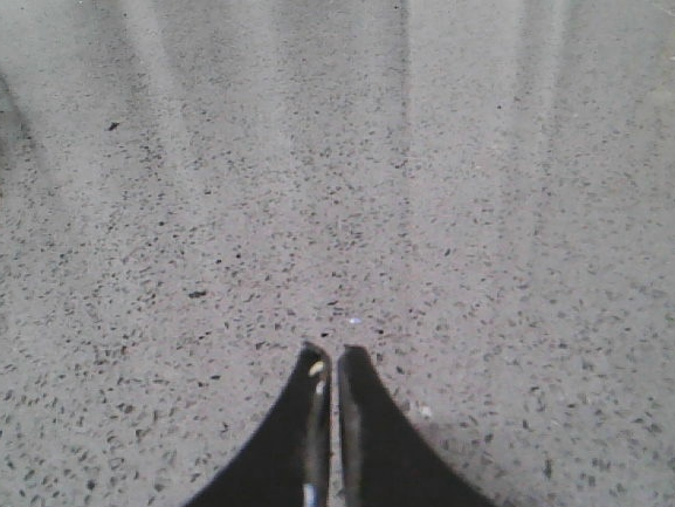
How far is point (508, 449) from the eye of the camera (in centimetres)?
14.6

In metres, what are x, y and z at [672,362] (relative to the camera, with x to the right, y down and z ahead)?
(0.093, 0.030, 0.163)

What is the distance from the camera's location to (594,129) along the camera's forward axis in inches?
10.52

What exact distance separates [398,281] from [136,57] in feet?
0.956

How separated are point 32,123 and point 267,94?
13.2cm

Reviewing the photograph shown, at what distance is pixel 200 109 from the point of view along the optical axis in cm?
31.8

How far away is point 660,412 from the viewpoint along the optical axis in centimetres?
15.1

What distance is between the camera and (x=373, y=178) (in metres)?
0.249

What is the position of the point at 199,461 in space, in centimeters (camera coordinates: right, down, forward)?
(-3.5, 5.3, 15.0)

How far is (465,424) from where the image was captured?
0.501 feet

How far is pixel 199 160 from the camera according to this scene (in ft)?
0.895

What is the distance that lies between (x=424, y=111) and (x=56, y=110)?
0.695ft

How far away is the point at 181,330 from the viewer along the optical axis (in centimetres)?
18.6

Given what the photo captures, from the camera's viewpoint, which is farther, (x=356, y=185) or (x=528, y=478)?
(x=356, y=185)

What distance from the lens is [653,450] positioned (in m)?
0.144

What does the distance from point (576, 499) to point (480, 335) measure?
52mm

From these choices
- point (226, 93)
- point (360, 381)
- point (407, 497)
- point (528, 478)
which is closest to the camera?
point (407, 497)

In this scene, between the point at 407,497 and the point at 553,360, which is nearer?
the point at 407,497

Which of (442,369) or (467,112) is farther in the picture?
(467,112)

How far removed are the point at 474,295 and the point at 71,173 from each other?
197 millimetres

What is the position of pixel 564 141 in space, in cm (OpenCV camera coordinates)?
(10.3, -5.1, 26.1)

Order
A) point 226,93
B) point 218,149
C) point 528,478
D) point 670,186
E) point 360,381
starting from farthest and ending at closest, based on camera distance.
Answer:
point 226,93 > point 218,149 > point 670,186 > point 528,478 > point 360,381

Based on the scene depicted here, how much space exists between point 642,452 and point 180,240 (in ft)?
0.547
